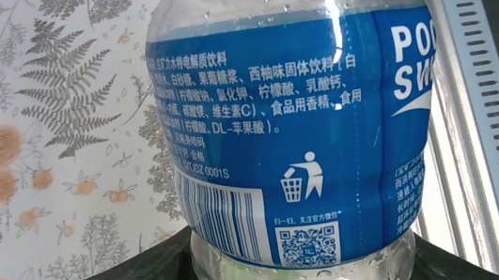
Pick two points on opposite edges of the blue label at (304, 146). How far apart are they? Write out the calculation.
Physical size ~ 4.4 cm
Endpoints: (287, 23), (322, 265)
Apparent size = sqrt((322 - 287)**2 + (265 - 23)**2) = 245 px
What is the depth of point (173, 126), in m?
0.07
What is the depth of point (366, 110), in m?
0.06
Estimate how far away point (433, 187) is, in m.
0.34
